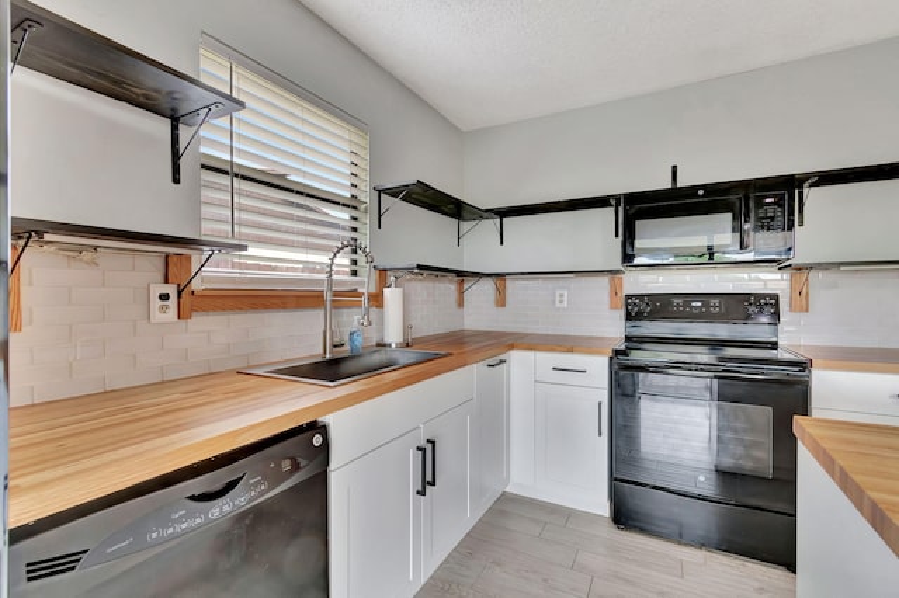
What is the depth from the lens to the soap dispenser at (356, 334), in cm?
195.9
